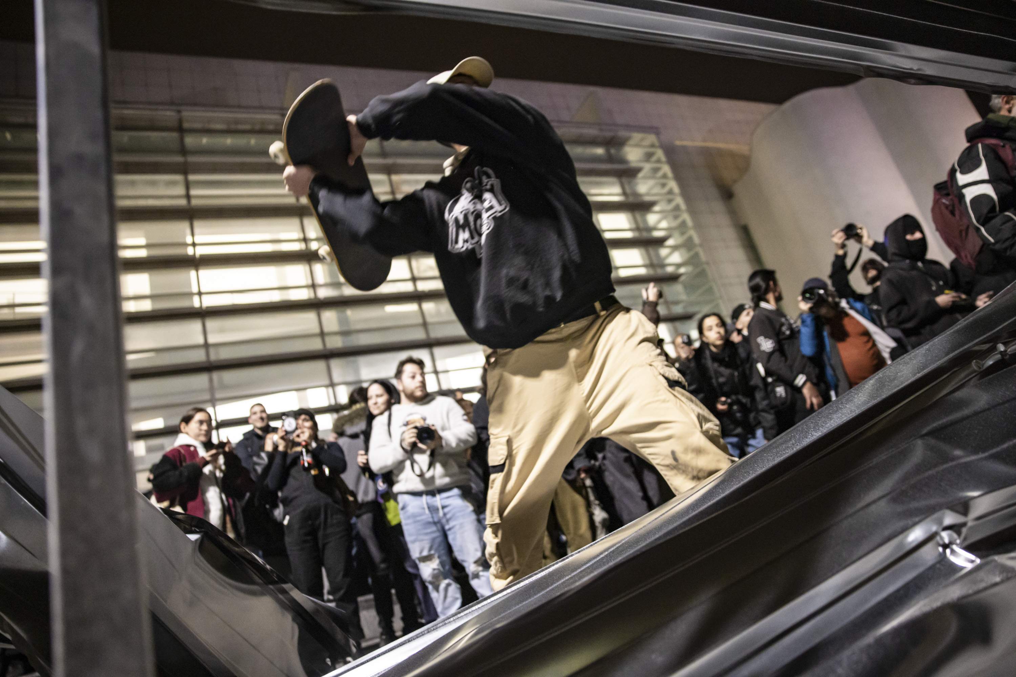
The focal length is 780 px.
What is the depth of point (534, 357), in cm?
276.6
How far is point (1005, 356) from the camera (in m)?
1.93
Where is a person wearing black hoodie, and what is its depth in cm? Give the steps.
Location: (522, 300)
Endpoints: (413, 85), (677, 491)
Size in pixels = √((677 − 413)² + (491 − 85)²) = 484 px
Actual size ≈ 166.9 cm
Distance from the camera = focal length × actual size ÷ size in pixels = 780 × 166.9 ÷ 484 = 269.0 cm
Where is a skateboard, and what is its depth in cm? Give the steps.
Location: (329, 160)
Endpoints: (305, 91), (366, 290)
Size in pixels = √((366 − 305)² + (290 − 91)²) = 208 px
Actual size ≈ 66.2 cm
Distance from the camera = focal length × actual size ÷ size in pixels = 780 × 66.2 ÷ 208 = 248.2 cm
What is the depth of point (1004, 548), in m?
1.72
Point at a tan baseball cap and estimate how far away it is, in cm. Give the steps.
Location: (468, 69)
Endpoints: (427, 81), (493, 69)
Size in pixels = √((493 − 427)² + (81 − 69)²) = 67 px
Actual size ≈ 23.1 cm
Distance from the camera = focal length × actual size ÷ size in pixels = 780 × 23.1 ÷ 67 = 268.9 cm
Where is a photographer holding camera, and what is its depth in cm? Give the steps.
Location: (433, 484)
Endpoints: (404, 358), (459, 606)
Size in pixels = √((459 − 404)² + (606 − 358)²) = 254 px
Actual size ≈ 146.7 cm
Distance from the camera = focal length × actual size ÷ size in pixels = 780 × 146.7 ÷ 254 = 450.5 cm
